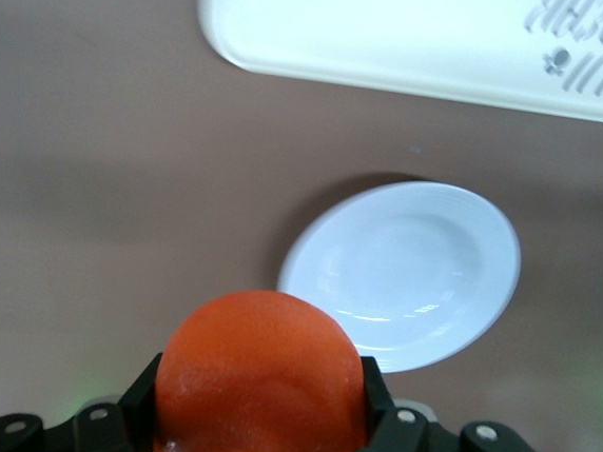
How far is the spot at (x=338, y=105) from where the picture was taken? A rough figure will do.
Answer: 0.33m
Are the camera and the orange @ (x=259, y=385) more than 0.06m apart? Yes or no?
Answer: yes
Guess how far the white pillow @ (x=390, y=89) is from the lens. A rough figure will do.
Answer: not in frame
How much farther off is the spot at (x=444, y=320) than the spot at (x=275, y=124)? A rough figure will do.
Answer: 0.11m
Compute the depth of the plate @ (x=404, y=274) in camera coordinates. A rough figure will do.
Answer: 0.41m
